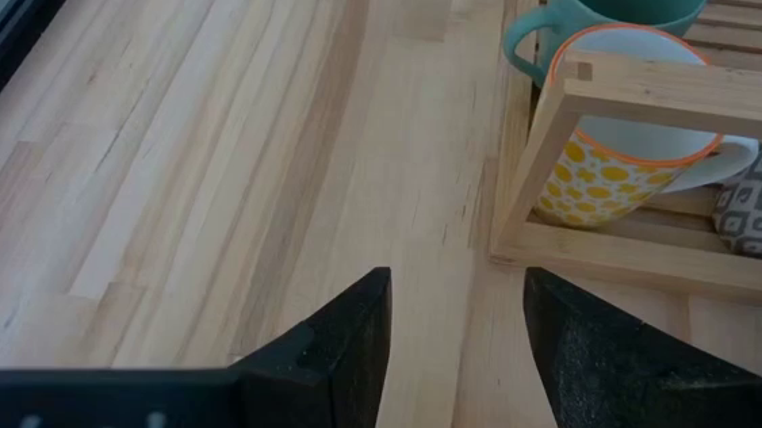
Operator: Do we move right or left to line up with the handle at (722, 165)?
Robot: right
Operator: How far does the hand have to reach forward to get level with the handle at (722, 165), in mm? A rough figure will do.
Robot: 128
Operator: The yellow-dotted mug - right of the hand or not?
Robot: Yes.
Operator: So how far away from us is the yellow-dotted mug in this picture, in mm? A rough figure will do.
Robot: 193
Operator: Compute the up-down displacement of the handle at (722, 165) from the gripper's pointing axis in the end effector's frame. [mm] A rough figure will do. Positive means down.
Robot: -2
